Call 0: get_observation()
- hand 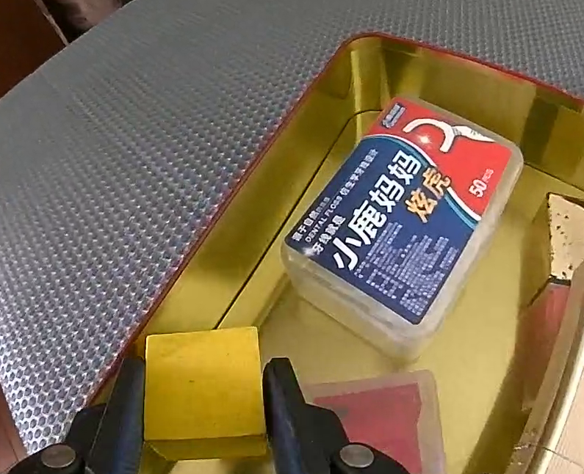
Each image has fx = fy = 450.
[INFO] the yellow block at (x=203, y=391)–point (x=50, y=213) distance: 0.163 m
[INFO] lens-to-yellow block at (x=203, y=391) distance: 0.107 m
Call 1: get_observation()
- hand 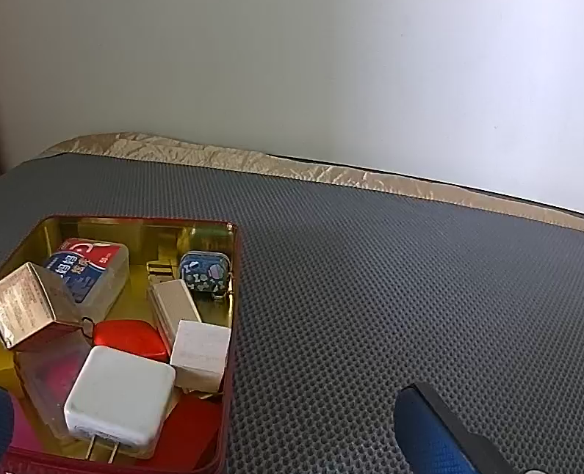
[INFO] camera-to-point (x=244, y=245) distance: 0.438 m
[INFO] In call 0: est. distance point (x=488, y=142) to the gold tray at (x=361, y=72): 0.059 m
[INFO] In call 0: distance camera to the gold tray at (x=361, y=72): 0.177 m
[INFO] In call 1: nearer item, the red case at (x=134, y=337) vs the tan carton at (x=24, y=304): the tan carton
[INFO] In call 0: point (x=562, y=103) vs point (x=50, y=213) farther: point (x=50, y=213)
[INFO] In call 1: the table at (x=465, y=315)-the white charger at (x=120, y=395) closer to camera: the white charger
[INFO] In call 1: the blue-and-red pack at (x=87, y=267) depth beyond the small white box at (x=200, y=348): 0.082 m
